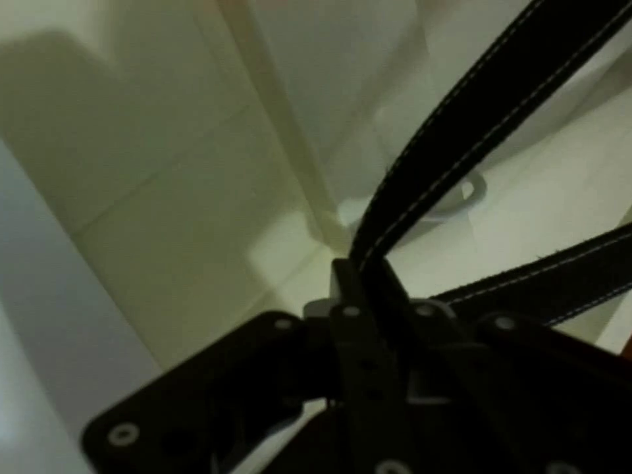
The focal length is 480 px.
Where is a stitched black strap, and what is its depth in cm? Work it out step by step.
Location: (560, 28)
Endpoints: (454, 87), (504, 138)
Span in the image = √((504 − 454)² + (138 − 87)²) = 71 px
Actual span ≈ 2.1 cm
Distance = focal length × actual span / span in the image = 480 × 2.1 / 71 = 14.2 cm
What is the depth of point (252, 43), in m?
0.197
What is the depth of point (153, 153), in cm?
19.6
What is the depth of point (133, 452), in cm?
8.1
